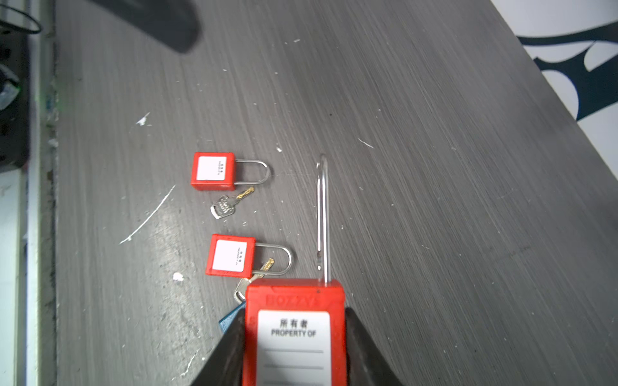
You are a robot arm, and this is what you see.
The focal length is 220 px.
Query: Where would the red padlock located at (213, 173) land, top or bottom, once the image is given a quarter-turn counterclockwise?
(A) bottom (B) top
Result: A
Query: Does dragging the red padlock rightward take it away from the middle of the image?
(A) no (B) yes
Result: A
